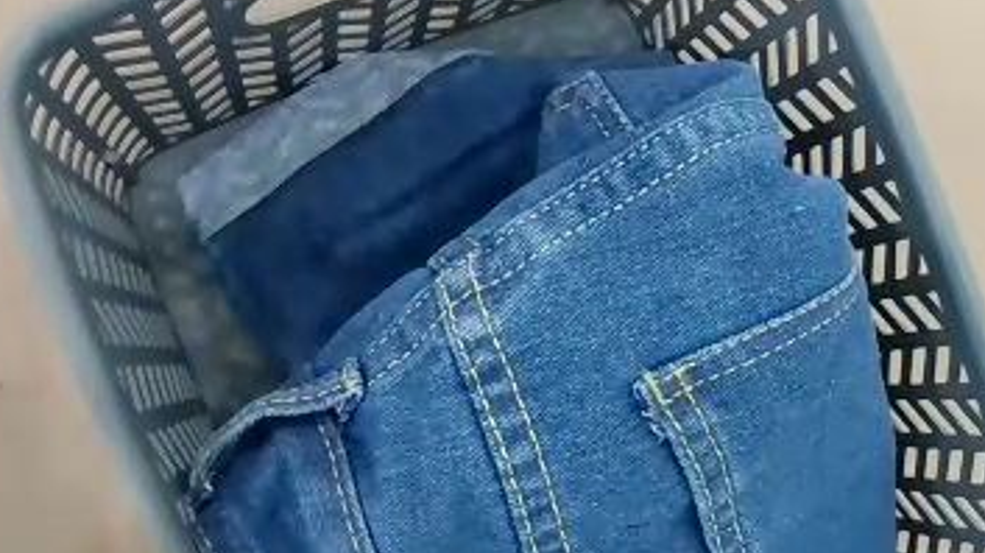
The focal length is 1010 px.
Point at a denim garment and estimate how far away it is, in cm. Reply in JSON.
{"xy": [567, 495], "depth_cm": 23.2}
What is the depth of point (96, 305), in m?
0.220
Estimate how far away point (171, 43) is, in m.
0.244
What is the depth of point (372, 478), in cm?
22.6
